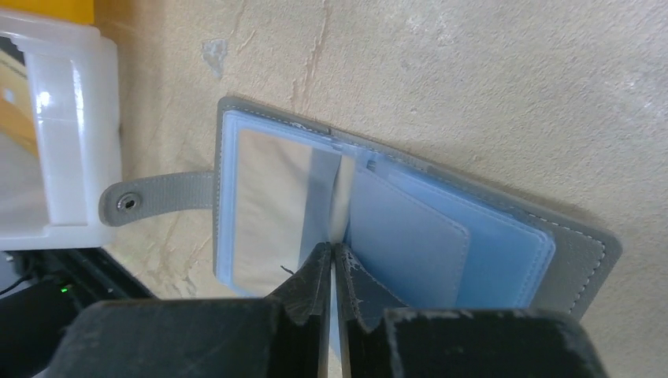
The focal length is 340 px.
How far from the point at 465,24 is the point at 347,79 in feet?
0.147

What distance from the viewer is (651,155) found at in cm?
9.6

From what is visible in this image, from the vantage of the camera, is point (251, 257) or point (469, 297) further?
point (251, 257)

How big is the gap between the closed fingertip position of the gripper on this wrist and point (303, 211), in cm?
2.3

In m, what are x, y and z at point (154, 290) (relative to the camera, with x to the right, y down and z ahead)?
(-0.134, 0.070, 0.245)

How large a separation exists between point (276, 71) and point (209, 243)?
110 mm

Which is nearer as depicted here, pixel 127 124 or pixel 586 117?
pixel 586 117

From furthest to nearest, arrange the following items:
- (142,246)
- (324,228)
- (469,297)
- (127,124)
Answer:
(142,246) → (127,124) → (324,228) → (469,297)

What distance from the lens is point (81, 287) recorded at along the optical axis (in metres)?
0.270

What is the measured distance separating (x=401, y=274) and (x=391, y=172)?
1.56 inches

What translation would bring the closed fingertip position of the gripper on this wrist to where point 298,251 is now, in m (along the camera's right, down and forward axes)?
(-0.018, 0.001, 0.010)

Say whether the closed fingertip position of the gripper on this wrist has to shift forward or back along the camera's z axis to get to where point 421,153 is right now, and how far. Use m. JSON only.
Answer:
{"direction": "back", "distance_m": 0.022}

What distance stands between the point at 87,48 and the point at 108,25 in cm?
4.5

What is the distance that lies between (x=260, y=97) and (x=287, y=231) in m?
0.061

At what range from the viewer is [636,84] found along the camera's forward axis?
0.304 ft

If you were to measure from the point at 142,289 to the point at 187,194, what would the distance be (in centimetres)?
12.3

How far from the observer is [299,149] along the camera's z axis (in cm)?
14.1

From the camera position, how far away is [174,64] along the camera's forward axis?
6.73 inches

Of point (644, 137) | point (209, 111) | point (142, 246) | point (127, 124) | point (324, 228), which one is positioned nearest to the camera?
point (644, 137)

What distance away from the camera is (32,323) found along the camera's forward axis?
241 mm

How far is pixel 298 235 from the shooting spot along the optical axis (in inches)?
6.11

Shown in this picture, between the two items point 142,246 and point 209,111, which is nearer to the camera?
point 209,111

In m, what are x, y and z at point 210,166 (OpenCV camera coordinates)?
(-0.068, -0.014, 0.180)

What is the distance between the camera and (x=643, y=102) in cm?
9.3

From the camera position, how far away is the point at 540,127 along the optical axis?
0.348 feet

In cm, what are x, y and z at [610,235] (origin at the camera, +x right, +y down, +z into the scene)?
(8.3, 1.3, 10.5)

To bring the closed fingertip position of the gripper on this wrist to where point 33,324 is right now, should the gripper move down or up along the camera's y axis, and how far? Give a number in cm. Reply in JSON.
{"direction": "down", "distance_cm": 6.7}
